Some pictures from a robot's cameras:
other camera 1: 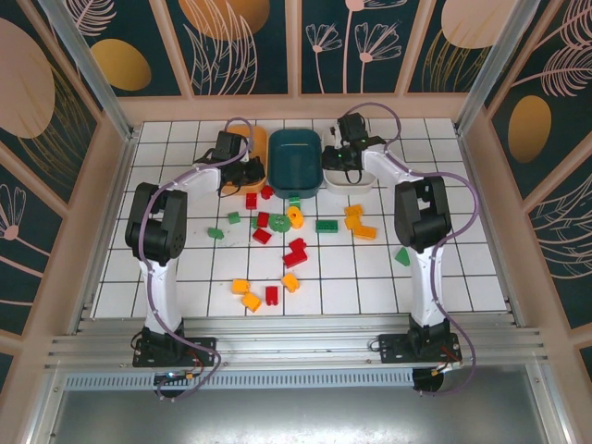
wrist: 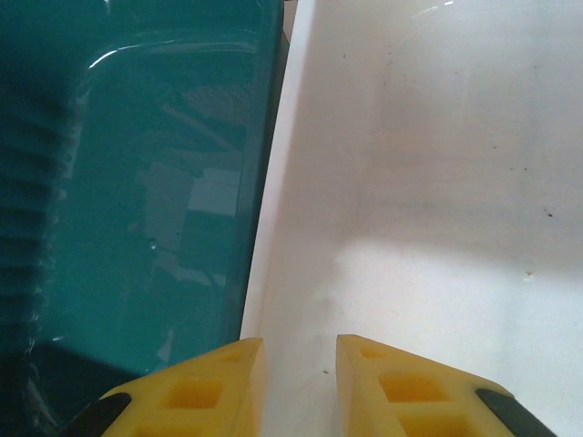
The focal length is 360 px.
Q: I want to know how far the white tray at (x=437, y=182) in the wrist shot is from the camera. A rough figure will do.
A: 14 cm
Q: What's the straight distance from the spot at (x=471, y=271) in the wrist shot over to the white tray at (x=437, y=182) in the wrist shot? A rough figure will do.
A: 4 cm
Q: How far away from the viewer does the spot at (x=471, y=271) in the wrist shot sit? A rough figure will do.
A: 14 cm
